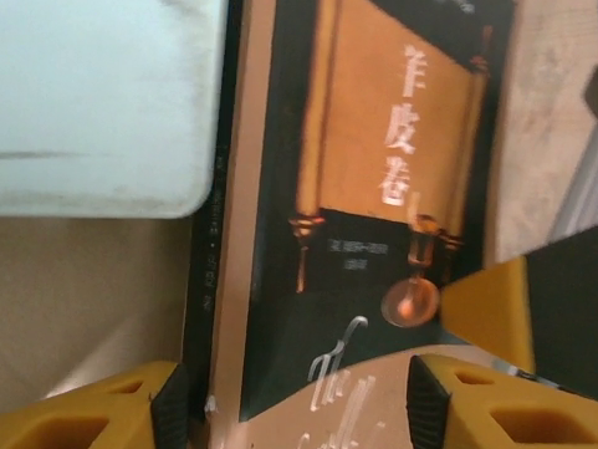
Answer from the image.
camera-to-pixel (525, 310) distance (cm): 13.4
pixel (119, 112) depth from viewpoint (cm): 7.7
further back: pixel (417, 200) or pixel (36, 386): pixel (417, 200)
viewer distance to pixel (188, 45) (cm): 8.2
viewer distance to pixel (32, 439) (cm): 6.9
distance camera to pixel (423, 310) (cm): 17.5
spatial distance pixel (32, 439) to pixel (423, 310) (cm): 13.4
